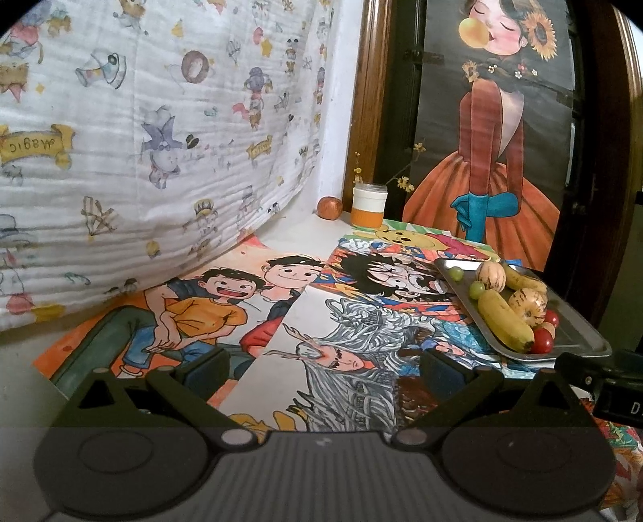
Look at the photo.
(1) What's the range from the camera to the steel tray near (575, 325), in m?
Solution: 0.316 m
(2) What's the z-distance of the large banana near (504, 321) from the camera, in m?
Solution: 0.282 m
(3) Tell me whether the surface at (332, 136) is closer to the camera than the printed cloth near (141, 141). (Y/N)
Solution: N
(4) How much distance separates the camera from the surface at (171, 360), in m?
Solution: 0.202 m
(5) distance from the large banana near (504, 321) to the steel tray near (575, 325), in m?
Solution: 0.172 m
(6) The surface at (340, 98): less than 0.37 m from camera? (Y/N)
Solution: N
(7) Verify: the surface at (284, 315) has smaller depth from the camera than the surface at (547, 137). (Y/N)
Solution: Y
